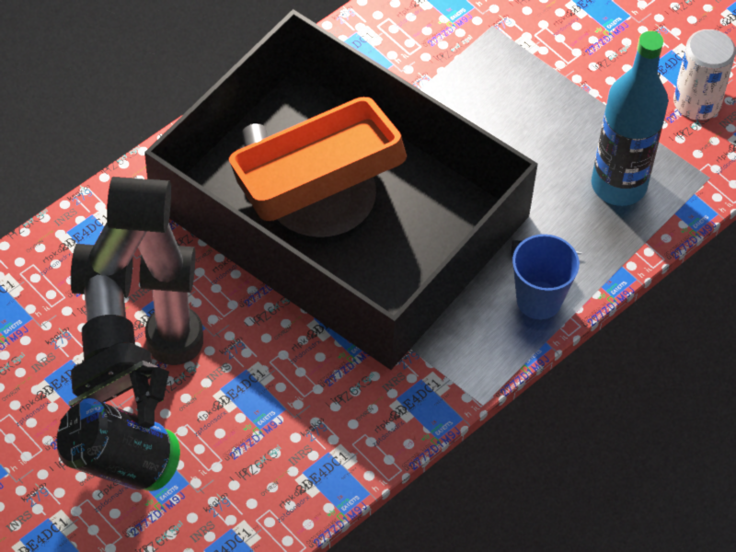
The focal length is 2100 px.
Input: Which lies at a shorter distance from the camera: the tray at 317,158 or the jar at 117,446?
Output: The closer one is the jar.
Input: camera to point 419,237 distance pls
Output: Depth: 2.74 m.
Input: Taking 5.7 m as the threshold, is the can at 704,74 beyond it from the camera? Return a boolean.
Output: False
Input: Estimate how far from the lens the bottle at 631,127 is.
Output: Roughly 2.63 m.
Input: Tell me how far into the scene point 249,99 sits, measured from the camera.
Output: The camera is 2.82 m from point 249,99.
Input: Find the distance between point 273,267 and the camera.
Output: That's 2.65 m.
